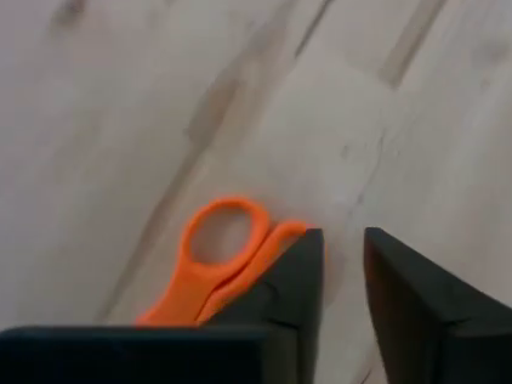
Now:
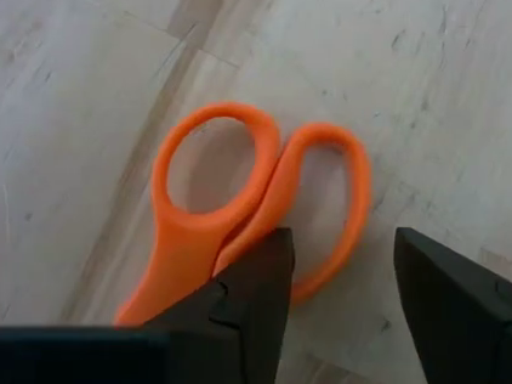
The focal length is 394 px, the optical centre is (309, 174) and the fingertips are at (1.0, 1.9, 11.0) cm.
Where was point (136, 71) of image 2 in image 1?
[162, 162]
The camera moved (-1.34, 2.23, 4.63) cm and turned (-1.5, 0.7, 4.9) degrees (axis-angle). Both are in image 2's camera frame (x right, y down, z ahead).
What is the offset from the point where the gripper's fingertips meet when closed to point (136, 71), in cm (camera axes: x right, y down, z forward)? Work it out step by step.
Same point in image 1: (162, 162)
Lens distortion: small
Corrected for the turn = (162, 162) rotated by (1.5, -0.7, -4.9) degrees = (155, 164)
Shift in y = 164 - 71 = 93 px
Pixels from centre = 164 - 174 = -10 px
Depth = (focal length · move down - pixels from centre · move ahead) / shift = (394 · 2.23 - (-10) · 4.63) / 93 = (878.62 - (-46.3)) / 93 = 924.92 / 93 = 9.9 cm
Right of the camera = (x - centre x) · depth / focal length = (136 - 309) · 9.9 / 394 = -4.3 cm
Down from the camera = (y - centre y) · depth / focal length = (71 - 174) · 9.9 / 394 = -2.6 cm
Offset = (right, down, depth) - fingertips = (-4.3, -2.6, 9.9) - (1.0, 1.9, 11.0) = (-5.3, -4.5, -1.1) cm
Would the fingertips close on that exact spot? no
